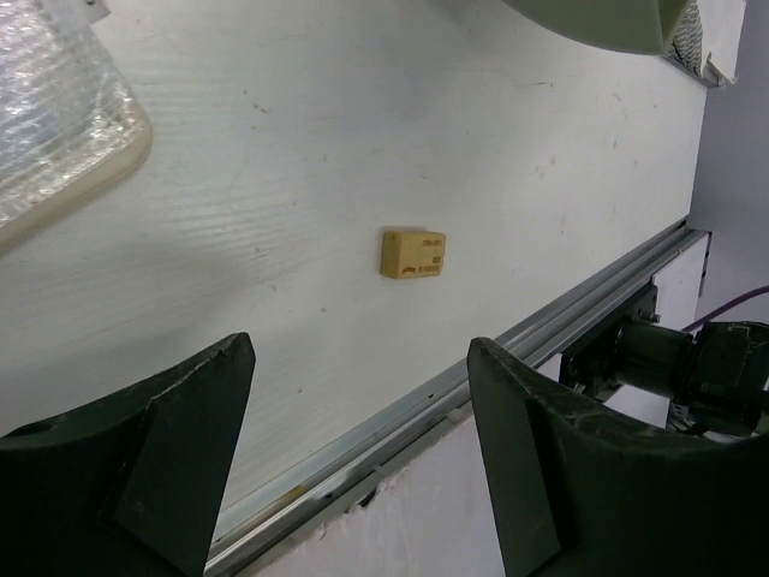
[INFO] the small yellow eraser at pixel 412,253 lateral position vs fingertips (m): right: 0.023
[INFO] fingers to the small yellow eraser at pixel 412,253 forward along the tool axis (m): 0.077
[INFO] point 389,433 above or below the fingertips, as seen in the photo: below
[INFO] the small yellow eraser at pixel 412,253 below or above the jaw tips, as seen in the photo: above
